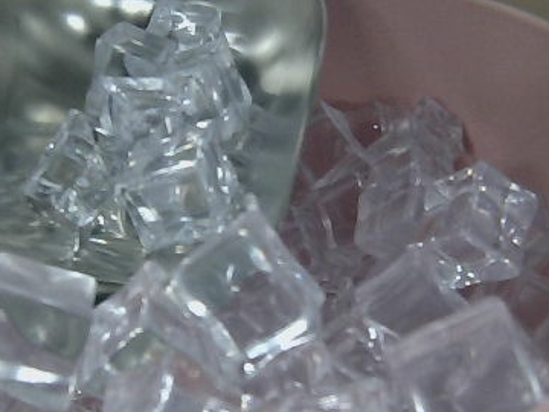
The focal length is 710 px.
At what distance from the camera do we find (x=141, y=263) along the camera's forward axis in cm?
17.7

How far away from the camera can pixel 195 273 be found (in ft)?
0.549

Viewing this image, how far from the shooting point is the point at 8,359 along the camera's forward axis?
0.153m

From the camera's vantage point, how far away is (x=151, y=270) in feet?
0.552

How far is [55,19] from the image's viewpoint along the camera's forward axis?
8.47 inches

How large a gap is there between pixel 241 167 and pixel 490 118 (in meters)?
0.086

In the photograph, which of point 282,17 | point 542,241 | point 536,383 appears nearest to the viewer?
point 536,383

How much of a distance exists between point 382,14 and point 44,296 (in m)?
0.143

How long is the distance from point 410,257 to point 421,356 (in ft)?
0.123

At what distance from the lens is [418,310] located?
0.171 meters

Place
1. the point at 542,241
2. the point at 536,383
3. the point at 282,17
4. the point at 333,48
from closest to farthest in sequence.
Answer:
the point at 536,383 < the point at 542,241 < the point at 282,17 < the point at 333,48

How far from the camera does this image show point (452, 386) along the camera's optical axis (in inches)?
5.88

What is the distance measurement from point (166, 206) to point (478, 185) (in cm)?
8.6

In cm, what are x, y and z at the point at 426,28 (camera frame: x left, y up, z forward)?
(-4.8, 5.7, 23.3)

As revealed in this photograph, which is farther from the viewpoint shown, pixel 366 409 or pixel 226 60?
pixel 226 60

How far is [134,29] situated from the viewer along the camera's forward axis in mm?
221

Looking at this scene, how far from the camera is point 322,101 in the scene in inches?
9.90

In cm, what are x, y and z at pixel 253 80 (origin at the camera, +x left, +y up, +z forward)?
(0.6, 3.9, 22.3)

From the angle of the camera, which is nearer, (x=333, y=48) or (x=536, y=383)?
(x=536, y=383)

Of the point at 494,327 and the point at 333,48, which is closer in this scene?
the point at 494,327

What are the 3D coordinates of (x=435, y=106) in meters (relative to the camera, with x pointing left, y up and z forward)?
(-0.052, 0.032, 0.233)

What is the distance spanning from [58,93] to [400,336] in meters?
0.122

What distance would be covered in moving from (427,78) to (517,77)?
30 mm
